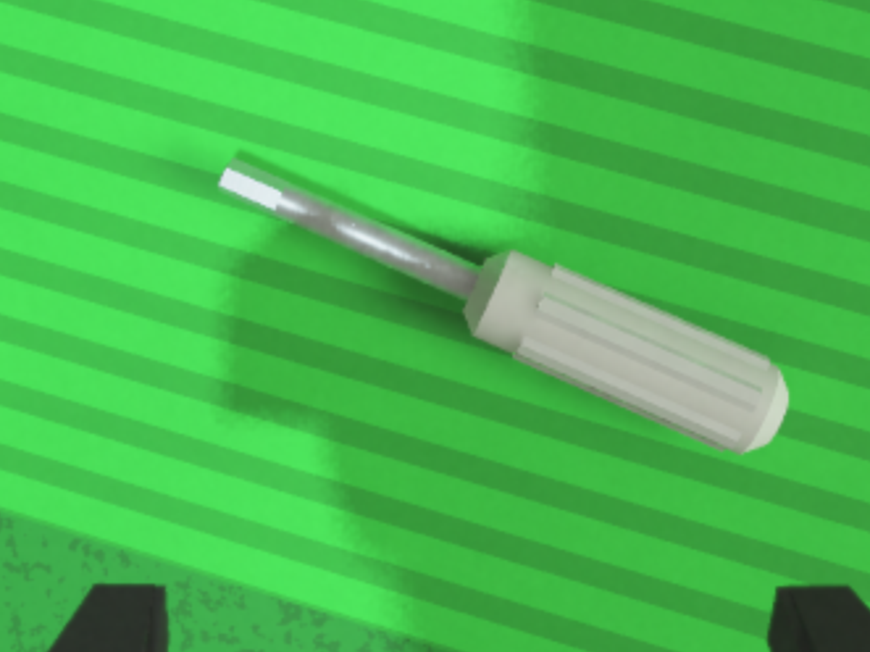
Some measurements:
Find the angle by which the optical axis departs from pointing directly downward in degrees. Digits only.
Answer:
14
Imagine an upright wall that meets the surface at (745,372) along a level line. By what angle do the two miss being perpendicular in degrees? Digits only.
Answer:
53
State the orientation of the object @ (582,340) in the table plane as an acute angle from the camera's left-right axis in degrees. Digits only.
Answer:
23
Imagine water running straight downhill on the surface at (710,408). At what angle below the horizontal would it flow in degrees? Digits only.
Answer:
7
